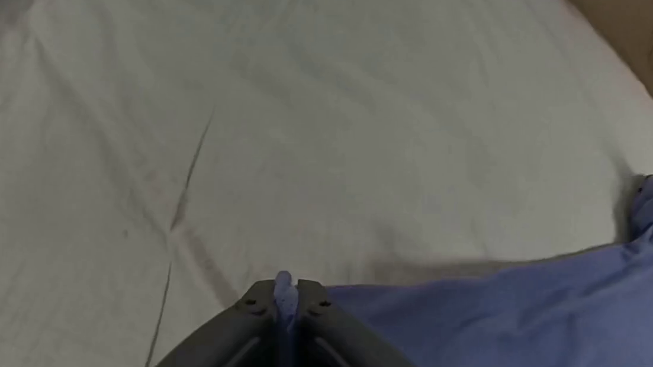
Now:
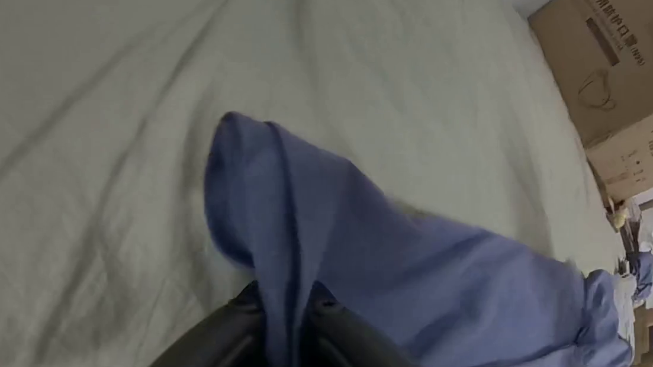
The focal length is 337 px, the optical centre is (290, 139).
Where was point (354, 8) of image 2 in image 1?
[286, 241]
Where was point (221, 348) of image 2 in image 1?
on the gripper
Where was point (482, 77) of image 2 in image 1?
[527, 193]
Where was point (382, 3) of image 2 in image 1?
[340, 180]
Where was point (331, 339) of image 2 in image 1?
on the gripper
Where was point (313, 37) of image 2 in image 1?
hidden
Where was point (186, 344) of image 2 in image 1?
on the gripper
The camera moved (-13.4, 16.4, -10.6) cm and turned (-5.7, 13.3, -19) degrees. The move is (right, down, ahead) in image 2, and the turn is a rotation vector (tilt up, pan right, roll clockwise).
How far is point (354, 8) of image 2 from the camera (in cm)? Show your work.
In image 1: (286, 241)
Lens distortion: too large to triangulate
Depth by eye ≈ 31.6 cm
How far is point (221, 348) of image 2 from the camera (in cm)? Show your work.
In image 1: it moves with the camera, so can't triangulate
Depth by eye ≈ 6.9 cm
